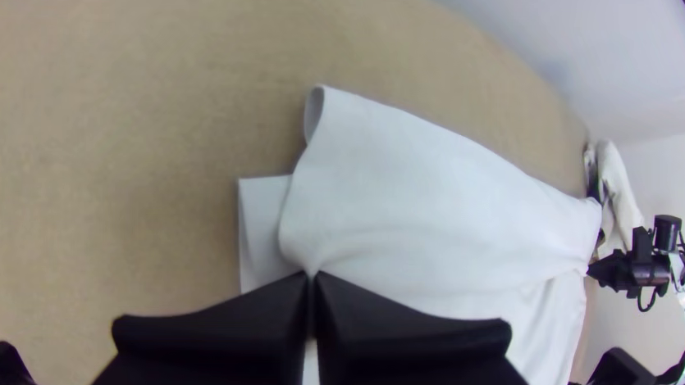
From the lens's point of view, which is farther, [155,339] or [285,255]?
[285,255]

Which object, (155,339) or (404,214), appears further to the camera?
(404,214)

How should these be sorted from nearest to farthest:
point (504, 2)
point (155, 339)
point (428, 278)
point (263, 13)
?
point (155, 339)
point (263, 13)
point (428, 278)
point (504, 2)

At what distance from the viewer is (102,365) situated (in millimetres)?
85

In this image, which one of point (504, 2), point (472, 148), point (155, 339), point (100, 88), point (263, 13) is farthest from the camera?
point (504, 2)

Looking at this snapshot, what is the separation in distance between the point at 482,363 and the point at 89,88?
193 millimetres

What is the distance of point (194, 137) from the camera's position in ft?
0.414

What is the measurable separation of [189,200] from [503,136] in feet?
0.948

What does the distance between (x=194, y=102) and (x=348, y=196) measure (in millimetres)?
97

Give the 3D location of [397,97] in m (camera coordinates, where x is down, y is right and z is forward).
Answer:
(-0.068, 0.040, 0.192)

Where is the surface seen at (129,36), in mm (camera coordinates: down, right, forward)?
(-94, -119, 110)

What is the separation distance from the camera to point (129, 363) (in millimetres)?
33

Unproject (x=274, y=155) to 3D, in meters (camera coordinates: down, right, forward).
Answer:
(-0.020, -0.035, 0.144)

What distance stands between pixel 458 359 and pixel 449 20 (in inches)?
12.56

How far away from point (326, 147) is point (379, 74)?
3.16 inches

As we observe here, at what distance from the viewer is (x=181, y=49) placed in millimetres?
126

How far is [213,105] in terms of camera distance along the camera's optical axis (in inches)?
5.21

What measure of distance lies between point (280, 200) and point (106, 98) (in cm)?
11.2

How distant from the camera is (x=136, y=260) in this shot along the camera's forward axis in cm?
10.6

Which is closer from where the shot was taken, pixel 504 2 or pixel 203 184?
pixel 203 184

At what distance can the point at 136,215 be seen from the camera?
10.8 cm

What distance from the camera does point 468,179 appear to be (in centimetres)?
21.5

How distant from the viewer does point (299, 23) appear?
0.163 metres
